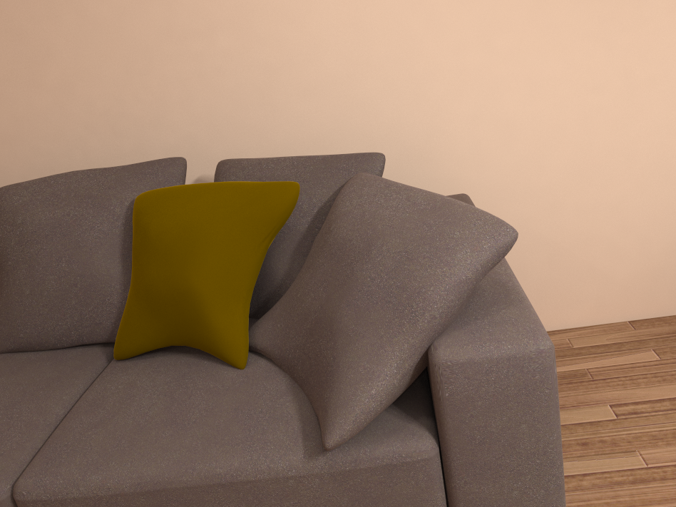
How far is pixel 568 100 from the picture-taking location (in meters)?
2.52

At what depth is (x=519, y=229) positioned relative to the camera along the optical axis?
271 centimetres

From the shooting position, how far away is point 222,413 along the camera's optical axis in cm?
160

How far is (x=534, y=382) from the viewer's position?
1319 millimetres

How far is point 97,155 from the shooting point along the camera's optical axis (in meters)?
2.69

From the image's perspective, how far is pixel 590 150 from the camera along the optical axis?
2582 millimetres

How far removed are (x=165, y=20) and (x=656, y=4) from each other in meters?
1.88

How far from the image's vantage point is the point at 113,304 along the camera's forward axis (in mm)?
2085

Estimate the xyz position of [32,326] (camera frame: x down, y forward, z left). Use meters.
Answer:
(0.25, 2.15, 1.04)

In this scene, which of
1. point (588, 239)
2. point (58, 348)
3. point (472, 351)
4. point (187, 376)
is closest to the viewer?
point (472, 351)

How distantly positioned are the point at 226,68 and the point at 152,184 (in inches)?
25.0

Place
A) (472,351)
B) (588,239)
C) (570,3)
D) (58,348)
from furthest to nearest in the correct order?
(588,239) > (570,3) > (58,348) > (472,351)

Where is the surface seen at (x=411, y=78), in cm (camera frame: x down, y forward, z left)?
(-70, 252, -29)

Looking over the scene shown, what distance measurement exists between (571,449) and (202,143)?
1828 mm

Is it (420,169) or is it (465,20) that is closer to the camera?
(465,20)

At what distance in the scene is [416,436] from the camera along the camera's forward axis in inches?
55.6

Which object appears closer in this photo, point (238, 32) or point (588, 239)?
point (238, 32)

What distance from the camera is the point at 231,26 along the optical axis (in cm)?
249

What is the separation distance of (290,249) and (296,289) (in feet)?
0.83

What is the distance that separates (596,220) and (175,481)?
202 centimetres

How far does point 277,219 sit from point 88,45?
4.37 feet

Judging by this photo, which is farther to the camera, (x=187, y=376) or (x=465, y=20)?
(x=465, y=20)

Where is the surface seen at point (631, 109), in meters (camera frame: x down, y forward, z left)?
(-0.57, 2.52, -1.16)
